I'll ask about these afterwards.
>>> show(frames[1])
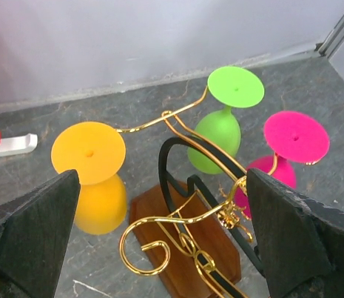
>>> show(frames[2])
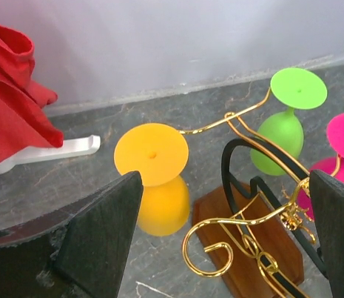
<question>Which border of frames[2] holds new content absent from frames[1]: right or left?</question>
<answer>Left.</answer>
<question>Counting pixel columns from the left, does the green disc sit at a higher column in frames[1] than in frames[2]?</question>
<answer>No.</answer>
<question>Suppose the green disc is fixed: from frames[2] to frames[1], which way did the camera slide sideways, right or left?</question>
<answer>Right.</answer>
